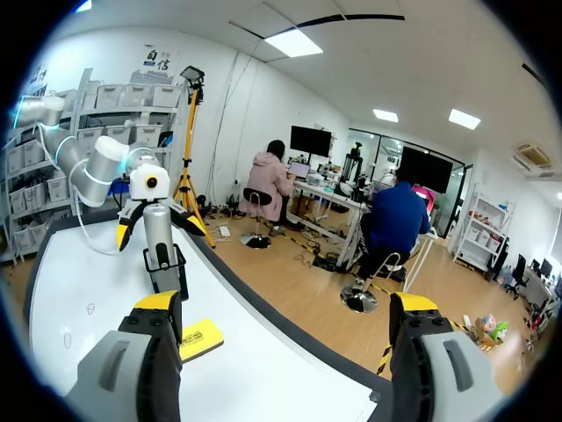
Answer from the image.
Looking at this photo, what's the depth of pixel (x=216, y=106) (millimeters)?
About 2224 mm
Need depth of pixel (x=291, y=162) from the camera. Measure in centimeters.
About 222.2 cm
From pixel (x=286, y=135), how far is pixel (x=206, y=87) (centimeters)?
About 190.6 cm
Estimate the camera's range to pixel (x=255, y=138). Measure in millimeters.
About 2970 mm
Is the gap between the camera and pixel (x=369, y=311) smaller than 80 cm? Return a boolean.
False
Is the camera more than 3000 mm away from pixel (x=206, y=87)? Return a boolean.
False
